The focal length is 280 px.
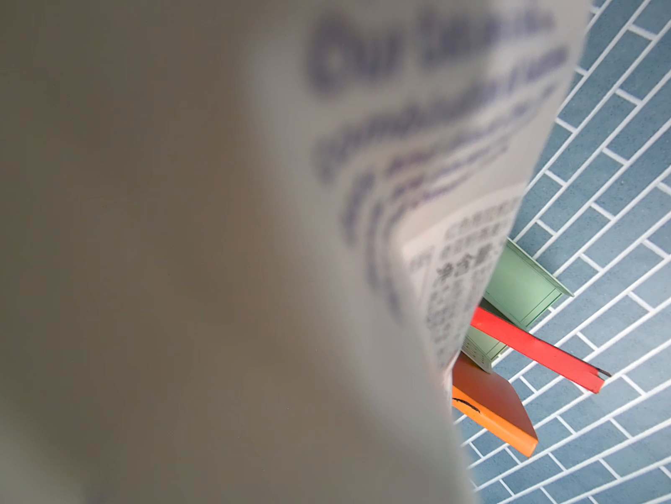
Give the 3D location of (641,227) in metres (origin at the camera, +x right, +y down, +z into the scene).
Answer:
(0.458, -0.035, 0.384)

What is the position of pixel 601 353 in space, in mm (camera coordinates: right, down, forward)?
(445, 158, 430)

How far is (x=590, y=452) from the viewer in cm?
45.6

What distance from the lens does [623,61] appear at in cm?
38.5

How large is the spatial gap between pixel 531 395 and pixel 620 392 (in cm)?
13.0

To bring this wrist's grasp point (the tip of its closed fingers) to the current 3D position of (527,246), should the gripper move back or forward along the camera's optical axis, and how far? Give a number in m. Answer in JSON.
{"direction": "forward", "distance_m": 0.388}

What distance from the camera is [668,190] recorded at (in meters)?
0.365

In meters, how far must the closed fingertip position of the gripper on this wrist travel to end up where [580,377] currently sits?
0.275

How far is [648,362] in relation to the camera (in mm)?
395

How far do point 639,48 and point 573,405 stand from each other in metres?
0.533

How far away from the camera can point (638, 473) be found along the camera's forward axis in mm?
419

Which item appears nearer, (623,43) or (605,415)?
(623,43)

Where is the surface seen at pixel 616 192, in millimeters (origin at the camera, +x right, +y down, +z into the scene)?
(434, -86, 402)

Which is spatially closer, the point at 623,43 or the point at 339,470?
the point at 339,470

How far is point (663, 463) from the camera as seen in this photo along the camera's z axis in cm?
40.0

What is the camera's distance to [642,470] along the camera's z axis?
41.6cm

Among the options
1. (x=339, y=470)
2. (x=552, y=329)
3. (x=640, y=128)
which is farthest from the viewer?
(x=552, y=329)

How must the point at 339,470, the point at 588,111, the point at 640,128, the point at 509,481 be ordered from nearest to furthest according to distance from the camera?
the point at 339,470, the point at 640,128, the point at 588,111, the point at 509,481

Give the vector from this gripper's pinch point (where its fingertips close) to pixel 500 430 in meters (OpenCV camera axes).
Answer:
(0.171, 0.127, 0.194)

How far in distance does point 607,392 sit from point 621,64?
0.480 m

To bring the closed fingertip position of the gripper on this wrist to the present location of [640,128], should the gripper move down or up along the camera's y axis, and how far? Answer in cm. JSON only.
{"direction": "up", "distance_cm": 22.2}

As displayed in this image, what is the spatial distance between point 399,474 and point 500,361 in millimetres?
576

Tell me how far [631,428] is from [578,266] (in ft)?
0.868

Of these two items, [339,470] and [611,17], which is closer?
[339,470]

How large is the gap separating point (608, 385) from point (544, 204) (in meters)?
0.302

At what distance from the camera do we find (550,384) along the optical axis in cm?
47.7

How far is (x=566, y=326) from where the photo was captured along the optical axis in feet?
1.491
